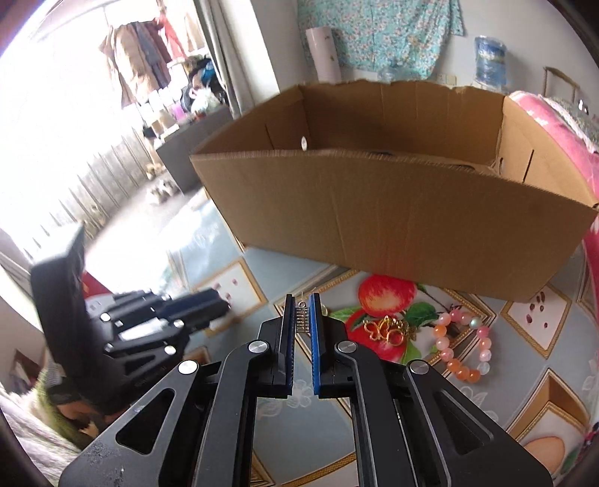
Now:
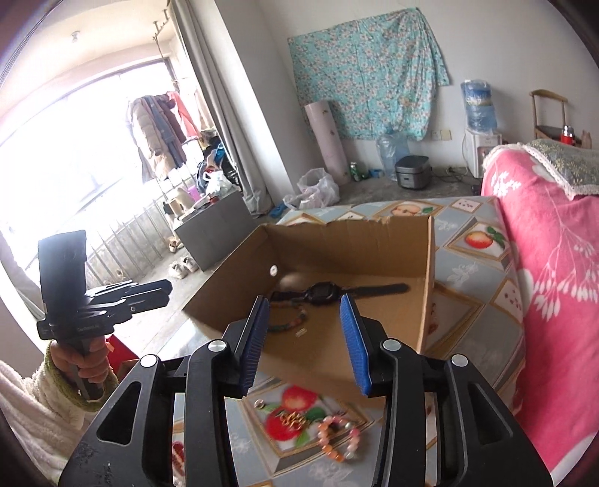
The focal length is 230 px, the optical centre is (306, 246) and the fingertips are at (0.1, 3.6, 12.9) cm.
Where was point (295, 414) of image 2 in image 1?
[390, 320]
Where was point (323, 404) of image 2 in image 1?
[427, 297]
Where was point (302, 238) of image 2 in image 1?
[352, 99]
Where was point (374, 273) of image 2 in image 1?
[436, 153]
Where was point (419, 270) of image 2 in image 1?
[485, 156]
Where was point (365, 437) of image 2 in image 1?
[494, 339]
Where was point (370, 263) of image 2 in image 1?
[432, 140]
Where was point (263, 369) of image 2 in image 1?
[313, 253]
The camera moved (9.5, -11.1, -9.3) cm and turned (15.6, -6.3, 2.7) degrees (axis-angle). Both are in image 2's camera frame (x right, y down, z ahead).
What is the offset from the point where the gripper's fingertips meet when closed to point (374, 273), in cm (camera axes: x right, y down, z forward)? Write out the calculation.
Same point in image 1: (436, 153)
Lens distortion: too large to triangulate
Depth by eye ≈ 36.9 cm
Right of the camera ≈ 11.3 cm
Down from the camera ≈ 4.4 cm
Offset = (right, down, depth) - fingertips = (11.3, 4.4, 36.9) - (0.1, 3.6, 12.9) = (11.2, 0.8, 24.0) cm
Is that point where the fingertips would close? no
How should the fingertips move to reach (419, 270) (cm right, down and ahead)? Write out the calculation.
Same point in image 1: (485, 156)
Lens distortion: too large to triangulate
Depth by eye ≈ 32.1 cm
Right of the camera ≈ 17.2 cm
Down from the camera ≈ 3.6 cm
Offset = (right, down, depth) - fingertips = (17.2, 3.6, 32.1) - (0.1, 3.6, 12.9) = (17.1, 0.0, 19.2) cm
Is that point where the fingertips would close? no
